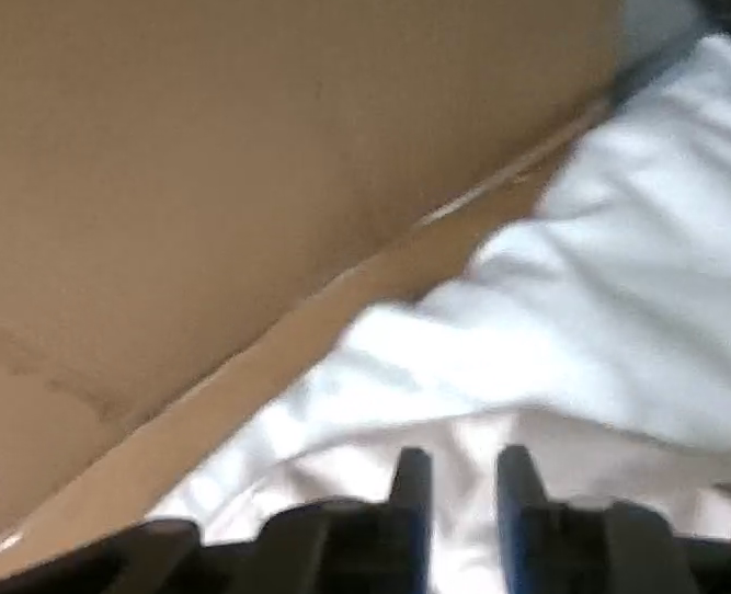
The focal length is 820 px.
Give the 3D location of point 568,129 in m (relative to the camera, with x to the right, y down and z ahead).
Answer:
(0.074, -0.062, 0.286)

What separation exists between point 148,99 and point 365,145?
7.9 cm

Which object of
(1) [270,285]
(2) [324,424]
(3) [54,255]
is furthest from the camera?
(1) [270,285]

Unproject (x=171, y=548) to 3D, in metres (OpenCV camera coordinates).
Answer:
(-0.022, 0.027, 0.084)

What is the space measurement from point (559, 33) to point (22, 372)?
19.3cm

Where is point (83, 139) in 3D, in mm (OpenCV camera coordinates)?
(-63, -34, 169)

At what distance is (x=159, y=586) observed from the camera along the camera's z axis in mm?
77

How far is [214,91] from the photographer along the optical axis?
180 mm

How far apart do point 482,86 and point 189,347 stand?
12.8 centimetres

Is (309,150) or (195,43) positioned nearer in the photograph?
(195,43)

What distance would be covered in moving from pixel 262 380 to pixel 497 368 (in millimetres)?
93

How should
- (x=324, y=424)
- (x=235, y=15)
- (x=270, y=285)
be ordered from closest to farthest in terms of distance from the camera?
(x=235, y=15) < (x=324, y=424) < (x=270, y=285)

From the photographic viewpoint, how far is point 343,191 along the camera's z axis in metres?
0.25

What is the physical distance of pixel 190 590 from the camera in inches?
3.25

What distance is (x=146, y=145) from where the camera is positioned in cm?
18.2

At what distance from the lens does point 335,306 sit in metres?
0.28

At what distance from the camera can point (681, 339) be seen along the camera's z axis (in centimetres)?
20.7

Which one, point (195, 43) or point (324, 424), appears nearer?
point (195, 43)

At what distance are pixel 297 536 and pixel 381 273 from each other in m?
0.20

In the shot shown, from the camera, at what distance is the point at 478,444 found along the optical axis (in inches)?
8.18

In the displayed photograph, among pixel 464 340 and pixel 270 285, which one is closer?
pixel 464 340

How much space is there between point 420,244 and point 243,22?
0.14 metres

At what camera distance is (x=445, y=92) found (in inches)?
9.16
